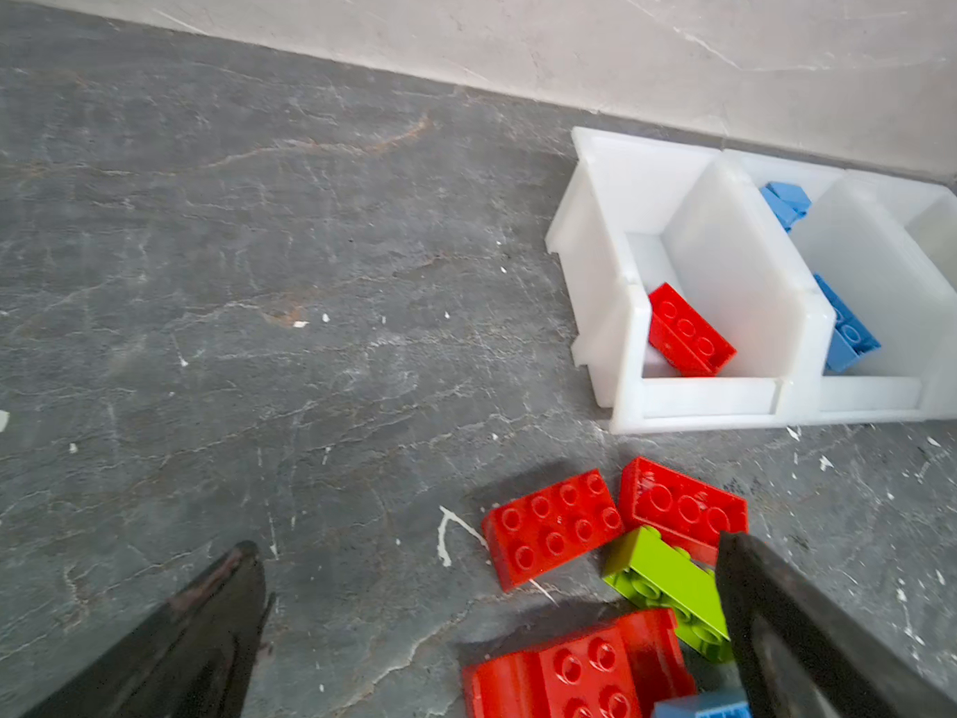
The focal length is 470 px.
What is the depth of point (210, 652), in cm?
7.9
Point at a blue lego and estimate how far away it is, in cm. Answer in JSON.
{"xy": [852, 340], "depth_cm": 32.2}
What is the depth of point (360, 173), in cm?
35.2
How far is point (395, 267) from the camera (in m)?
0.310
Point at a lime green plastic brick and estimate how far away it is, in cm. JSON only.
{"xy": [653, 571], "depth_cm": 21.0}
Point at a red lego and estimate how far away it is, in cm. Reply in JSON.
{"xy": [689, 343], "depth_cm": 31.2}
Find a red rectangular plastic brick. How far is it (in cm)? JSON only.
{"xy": [564, 519], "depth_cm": 22.6}
